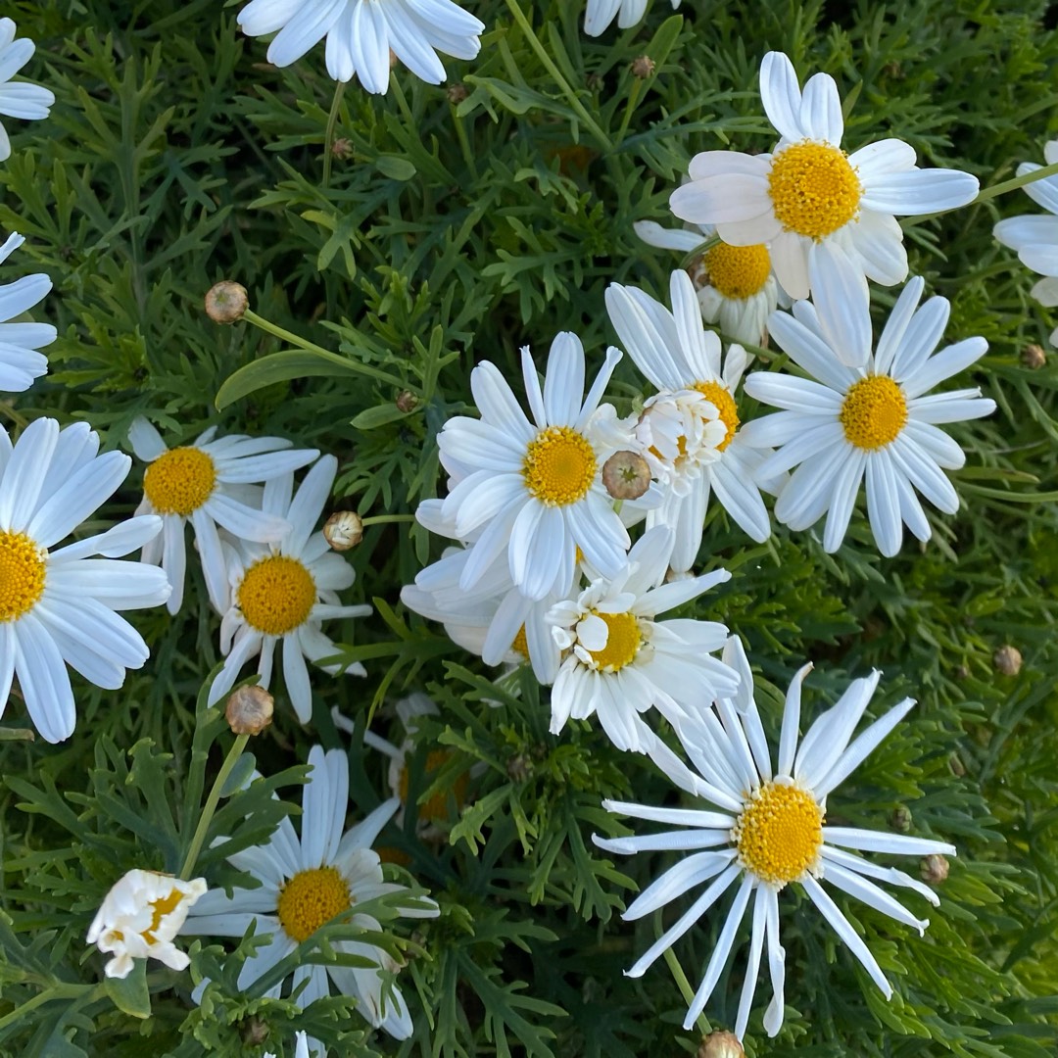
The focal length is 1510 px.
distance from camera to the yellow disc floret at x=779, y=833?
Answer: Looking through the camera, the yellow disc floret at x=779, y=833 is about 0.231 m away.
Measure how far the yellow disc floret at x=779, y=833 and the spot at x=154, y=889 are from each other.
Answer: The straight-line distance between the yellow disc floret at x=779, y=833 and the spot at x=154, y=889 is 0.094 m.
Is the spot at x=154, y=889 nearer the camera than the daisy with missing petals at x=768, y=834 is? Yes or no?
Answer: Yes
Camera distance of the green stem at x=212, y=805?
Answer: The z-distance from the camera to the green stem at x=212, y=805 is 0.202 m.
